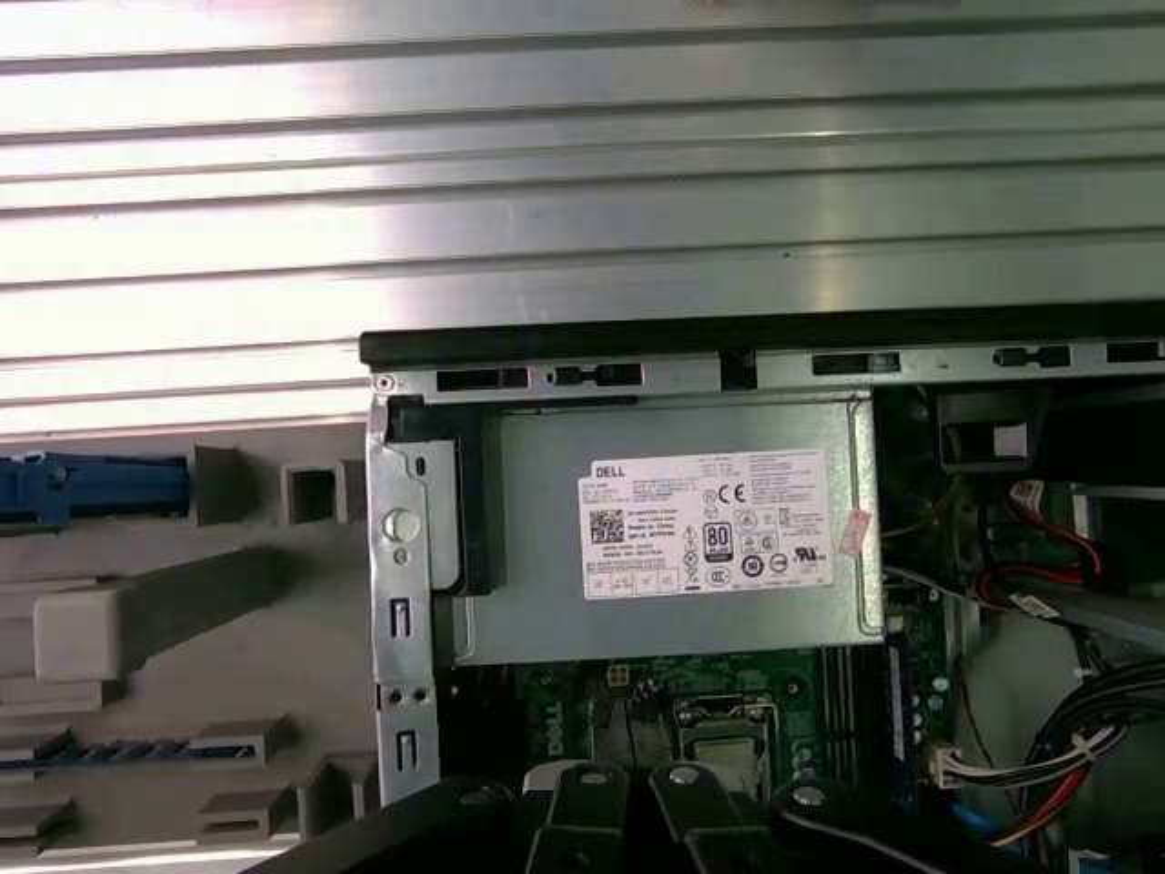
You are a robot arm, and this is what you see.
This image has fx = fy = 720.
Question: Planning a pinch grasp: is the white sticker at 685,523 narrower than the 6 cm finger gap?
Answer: yes

